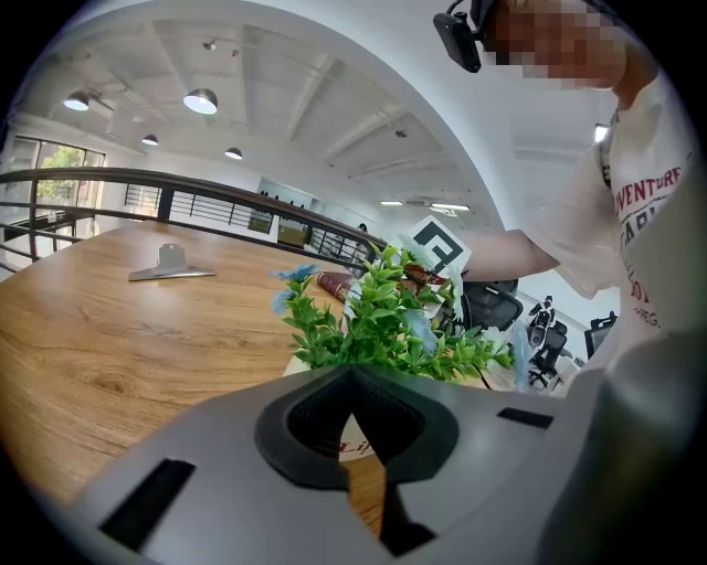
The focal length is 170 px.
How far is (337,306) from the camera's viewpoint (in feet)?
1.357

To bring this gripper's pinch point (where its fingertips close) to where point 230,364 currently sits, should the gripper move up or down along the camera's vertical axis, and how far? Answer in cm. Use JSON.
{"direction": "down", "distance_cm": 3.8}

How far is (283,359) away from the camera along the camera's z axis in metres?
0.195

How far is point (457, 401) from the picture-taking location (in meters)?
0.053

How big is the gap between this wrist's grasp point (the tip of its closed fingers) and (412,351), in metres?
0.039

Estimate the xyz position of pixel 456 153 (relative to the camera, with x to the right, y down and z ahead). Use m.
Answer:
(1.056, -1.275, 1.225)

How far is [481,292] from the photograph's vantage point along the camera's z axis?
1.045 m

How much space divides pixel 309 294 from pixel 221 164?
6.169m

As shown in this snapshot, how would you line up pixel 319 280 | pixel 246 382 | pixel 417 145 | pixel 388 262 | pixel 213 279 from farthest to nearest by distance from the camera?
pixel 417 145 → pixel 319 280 → pixel 213 279 → pixel 246 382 → pixel 388 262

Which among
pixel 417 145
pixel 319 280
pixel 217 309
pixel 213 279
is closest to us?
pixel 217 309

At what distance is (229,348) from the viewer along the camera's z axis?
0.171 meters

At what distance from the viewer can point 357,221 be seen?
6020 mm

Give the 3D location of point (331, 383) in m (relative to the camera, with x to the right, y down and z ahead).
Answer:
(-0.009, 0.054, 0.081)

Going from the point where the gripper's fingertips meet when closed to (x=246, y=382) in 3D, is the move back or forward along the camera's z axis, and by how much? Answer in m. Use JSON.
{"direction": "forward", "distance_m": 0.033}

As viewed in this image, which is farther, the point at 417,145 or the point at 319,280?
the point at 417,145

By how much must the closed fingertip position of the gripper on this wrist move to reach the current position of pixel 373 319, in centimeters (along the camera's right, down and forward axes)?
(0.9, -2.9, 0.0)

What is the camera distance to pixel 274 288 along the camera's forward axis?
0.370 meters

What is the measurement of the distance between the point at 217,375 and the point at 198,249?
17.50 inches

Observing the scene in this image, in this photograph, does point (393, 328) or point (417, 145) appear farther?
point (417, 145)

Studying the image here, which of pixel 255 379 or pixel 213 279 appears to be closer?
pixel 255 379

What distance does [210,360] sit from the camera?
143 millimetres

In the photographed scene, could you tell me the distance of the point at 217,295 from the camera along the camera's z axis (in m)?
0.253

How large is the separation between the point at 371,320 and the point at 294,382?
0.062 m

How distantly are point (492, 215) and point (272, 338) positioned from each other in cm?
318.6

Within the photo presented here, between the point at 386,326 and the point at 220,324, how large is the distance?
0.225 meters

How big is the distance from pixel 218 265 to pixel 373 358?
17.24 inches

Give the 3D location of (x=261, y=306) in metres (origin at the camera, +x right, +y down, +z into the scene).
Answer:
(-0.161, 0.042, 0.283)
